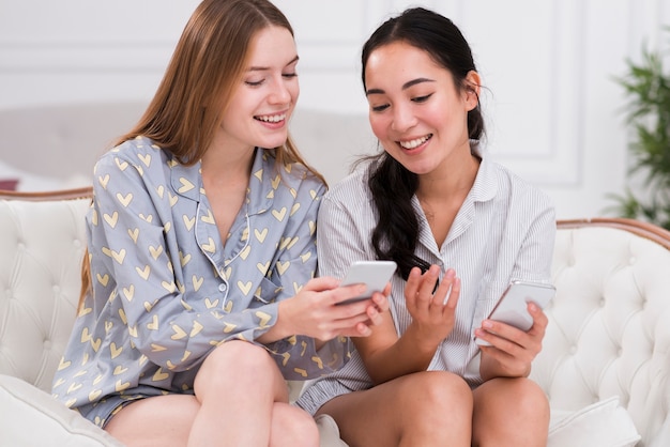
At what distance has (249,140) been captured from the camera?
194 centimetres

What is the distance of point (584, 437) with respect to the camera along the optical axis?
194 centimetres

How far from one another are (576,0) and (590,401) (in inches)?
95.4

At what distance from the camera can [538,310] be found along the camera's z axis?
5.62ft

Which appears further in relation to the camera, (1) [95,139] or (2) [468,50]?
(1) [95,139]

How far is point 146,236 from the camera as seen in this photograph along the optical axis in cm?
181

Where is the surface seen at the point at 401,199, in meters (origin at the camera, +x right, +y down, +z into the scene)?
(0.15, -0.05, 2.06)

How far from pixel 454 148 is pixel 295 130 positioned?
1.37 m

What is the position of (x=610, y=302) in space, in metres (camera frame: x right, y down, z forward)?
(0.70, 0.20, 2.35)

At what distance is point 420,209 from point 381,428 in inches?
19.9

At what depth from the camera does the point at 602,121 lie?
4.30 metres

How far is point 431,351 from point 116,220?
686 millimetres

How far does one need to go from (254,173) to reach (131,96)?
8.36ft

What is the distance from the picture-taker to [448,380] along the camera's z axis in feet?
5.86

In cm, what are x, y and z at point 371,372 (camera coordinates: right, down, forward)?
(8, 32, 201)

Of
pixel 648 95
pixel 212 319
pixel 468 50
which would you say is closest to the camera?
pixel 212 319

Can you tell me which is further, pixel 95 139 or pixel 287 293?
pixel 95 139

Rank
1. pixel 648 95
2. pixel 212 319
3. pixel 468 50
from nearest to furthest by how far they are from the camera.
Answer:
pixel 212 319, pixel 468 50, pixel 648 95

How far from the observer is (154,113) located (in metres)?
2.02

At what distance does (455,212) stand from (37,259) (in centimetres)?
109

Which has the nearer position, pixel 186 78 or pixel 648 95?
pixel 186 78

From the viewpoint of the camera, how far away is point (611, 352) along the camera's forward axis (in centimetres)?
233

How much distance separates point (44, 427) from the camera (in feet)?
5.39
